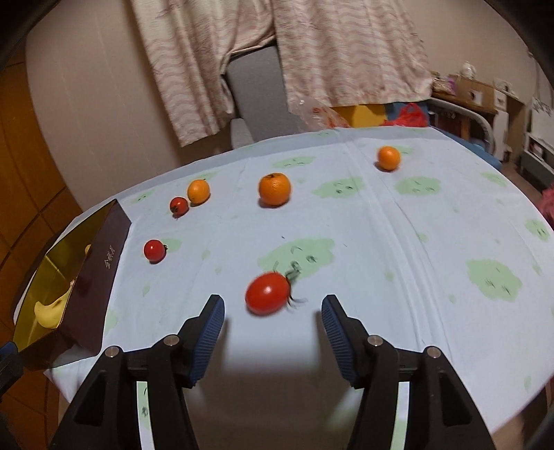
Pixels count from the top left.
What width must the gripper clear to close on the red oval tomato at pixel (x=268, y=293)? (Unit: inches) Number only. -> 1.3
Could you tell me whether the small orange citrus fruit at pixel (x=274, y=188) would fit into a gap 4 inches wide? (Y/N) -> Y
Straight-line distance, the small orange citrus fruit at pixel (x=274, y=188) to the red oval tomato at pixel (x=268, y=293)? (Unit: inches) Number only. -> 5.4
